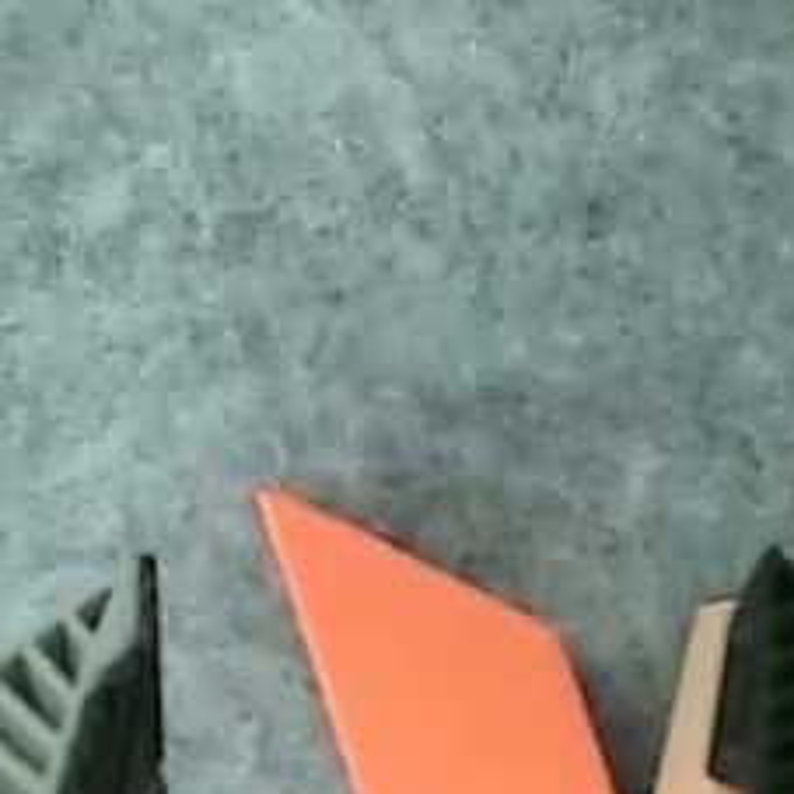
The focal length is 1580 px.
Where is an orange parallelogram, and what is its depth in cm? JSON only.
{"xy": [456, 704], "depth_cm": 16.2}
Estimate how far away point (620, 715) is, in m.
0.17
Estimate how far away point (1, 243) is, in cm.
17.6
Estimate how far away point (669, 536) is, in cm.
17.2
